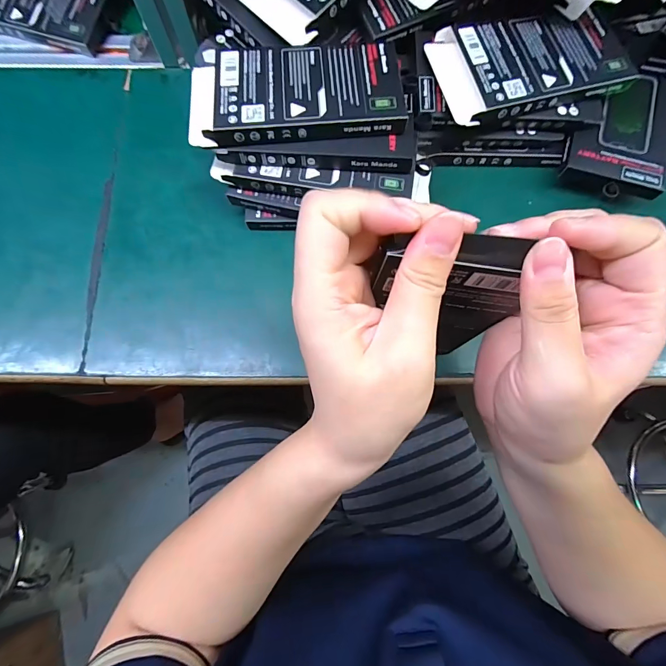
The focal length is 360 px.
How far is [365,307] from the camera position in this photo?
0.15 meters

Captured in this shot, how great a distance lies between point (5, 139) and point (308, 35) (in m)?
0.28

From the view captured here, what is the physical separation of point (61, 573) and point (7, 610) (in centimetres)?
21.4

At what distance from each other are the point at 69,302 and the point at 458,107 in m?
0.34

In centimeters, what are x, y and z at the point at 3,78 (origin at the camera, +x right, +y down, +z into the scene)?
(-30.3, -23.4, 32.5)

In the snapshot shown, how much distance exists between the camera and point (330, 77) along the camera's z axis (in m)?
0.26

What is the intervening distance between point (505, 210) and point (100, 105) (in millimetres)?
380

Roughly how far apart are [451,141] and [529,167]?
76 mm

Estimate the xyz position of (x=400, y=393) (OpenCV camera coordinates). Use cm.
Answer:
(2.6, 2.3, 13.9)

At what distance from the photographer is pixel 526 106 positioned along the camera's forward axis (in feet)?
0.91

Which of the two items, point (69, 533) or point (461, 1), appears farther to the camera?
point (69, 533)

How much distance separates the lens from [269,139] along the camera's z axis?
0.25 metres

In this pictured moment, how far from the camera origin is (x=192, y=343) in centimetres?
27.8

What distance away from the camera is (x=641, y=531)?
22.7 centimetres

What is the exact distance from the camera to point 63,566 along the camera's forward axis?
0.82m

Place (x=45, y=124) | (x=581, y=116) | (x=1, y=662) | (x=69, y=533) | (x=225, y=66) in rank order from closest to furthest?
(x=225, y=66)
(x=581, y=116)
(x=45, y=124)
(x=1, y=662)
(x=69, y=533)

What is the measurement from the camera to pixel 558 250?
0.14m

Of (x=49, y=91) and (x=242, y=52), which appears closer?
(x=242, y=52)

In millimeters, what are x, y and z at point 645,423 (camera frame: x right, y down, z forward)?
(776, 224, 897)

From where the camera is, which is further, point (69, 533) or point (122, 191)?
point (69, 533)

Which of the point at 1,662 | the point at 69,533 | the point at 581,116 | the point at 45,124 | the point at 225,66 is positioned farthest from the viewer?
the point at 69,533

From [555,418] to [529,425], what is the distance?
1.3cm

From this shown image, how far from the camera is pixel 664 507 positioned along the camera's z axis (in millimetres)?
872
